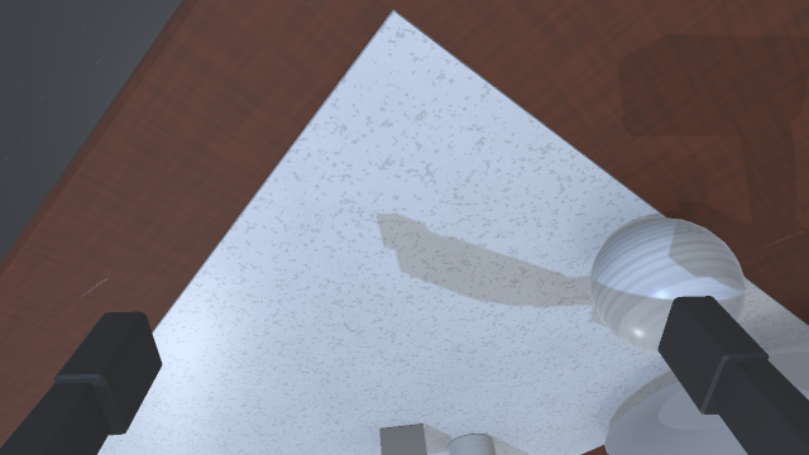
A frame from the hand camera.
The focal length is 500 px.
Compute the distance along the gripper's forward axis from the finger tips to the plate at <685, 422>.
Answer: To be level with the plate, the gripper must still advance 0.182 meters.
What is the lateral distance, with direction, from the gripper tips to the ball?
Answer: The TCP must translate sideways to align with the ball, by 0.095 meters right.
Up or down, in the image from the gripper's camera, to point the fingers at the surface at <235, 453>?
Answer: From the wrist cam's viewpoint, getting the tool on the surface at <235, 453> means going down.
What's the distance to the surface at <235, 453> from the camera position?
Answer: The depth at the surface at <235, 453> is 0.353 meters.
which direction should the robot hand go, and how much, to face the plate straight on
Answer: Pointing the fingers straight at the plate calls for a shift of 0.228 meters right and 0.258 meters down.
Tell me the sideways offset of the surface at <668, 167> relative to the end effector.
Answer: The horizontal offset in the image from the tool tip to the surface at <668, 167> is 0.108 meters right.
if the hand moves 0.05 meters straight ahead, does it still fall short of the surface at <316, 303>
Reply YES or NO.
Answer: YES.
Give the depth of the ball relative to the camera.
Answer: The ball has a depth from the camera of 0.182 meters.
